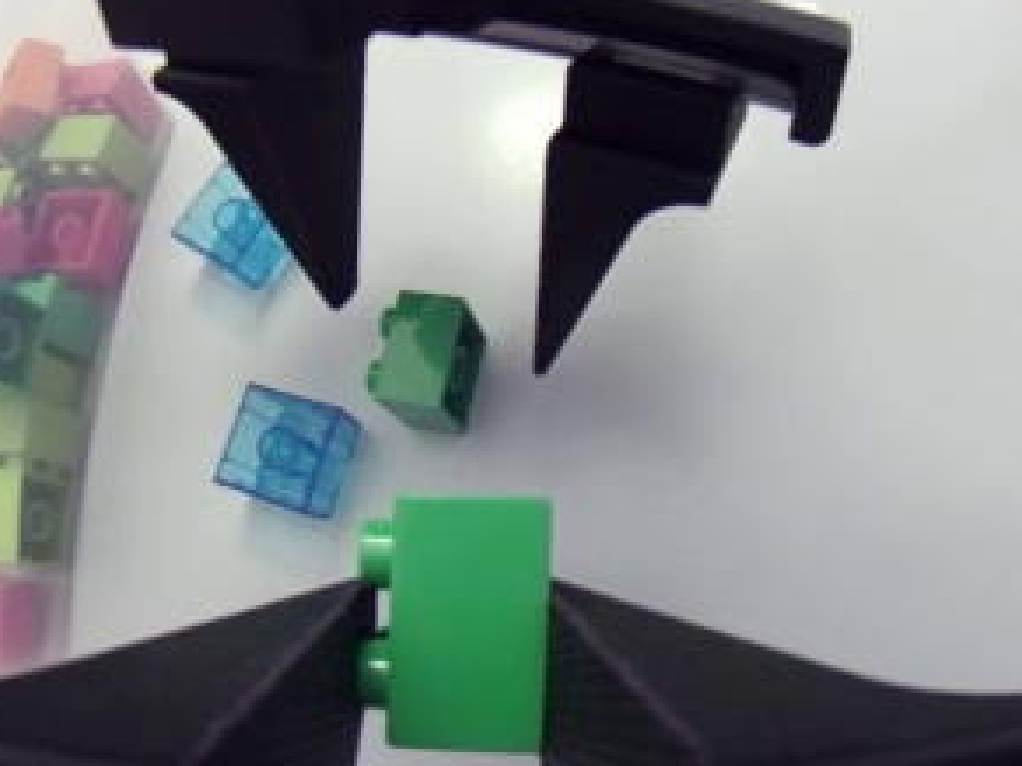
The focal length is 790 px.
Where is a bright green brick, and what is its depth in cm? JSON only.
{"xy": [463, 627], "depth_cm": 9.7}
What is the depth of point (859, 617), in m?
0.191
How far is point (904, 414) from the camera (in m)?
0.203
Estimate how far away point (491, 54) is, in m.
0.271
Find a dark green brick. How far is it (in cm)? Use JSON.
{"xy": [432, 362], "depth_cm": 20.9}
